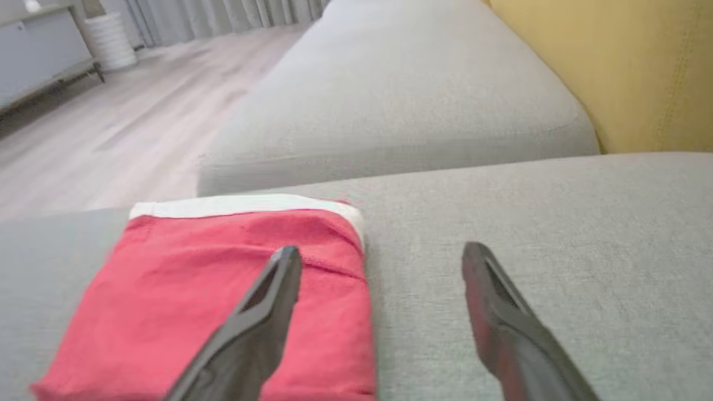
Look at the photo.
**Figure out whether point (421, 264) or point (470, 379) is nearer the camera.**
Point (470, 379) is the nearer one.

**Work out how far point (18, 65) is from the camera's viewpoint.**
I'd estimate 215.9 centimeters.

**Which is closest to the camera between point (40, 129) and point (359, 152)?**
Point (359, 152), it seems.

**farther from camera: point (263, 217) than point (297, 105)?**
No

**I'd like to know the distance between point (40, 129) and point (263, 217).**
Around 244.2 centimeters.

